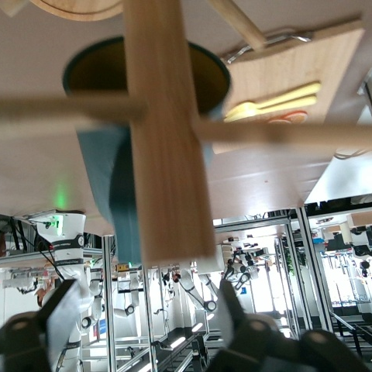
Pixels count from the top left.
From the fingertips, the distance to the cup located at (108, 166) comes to 0.083 m.
